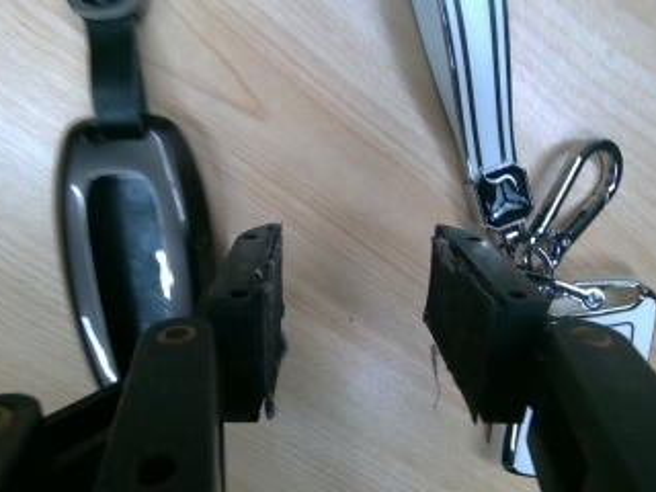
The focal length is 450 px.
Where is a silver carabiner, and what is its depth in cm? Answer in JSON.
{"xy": [550, 240], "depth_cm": 13.1}
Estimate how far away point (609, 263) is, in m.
0.143
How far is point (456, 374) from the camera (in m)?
0.088
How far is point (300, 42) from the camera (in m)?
0.123
